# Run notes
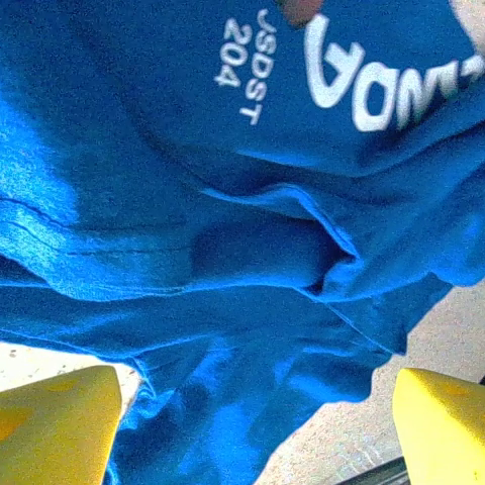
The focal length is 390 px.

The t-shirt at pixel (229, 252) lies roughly 5.7cm from the fingertips.
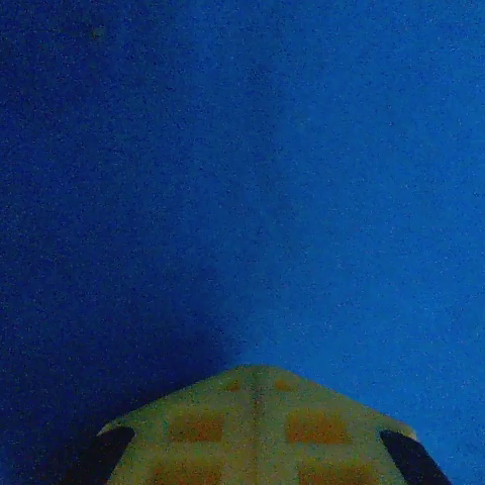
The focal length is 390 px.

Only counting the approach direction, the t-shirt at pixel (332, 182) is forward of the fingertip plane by 2.8cm.
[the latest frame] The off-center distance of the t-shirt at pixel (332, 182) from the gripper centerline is 1.9cm to the right.
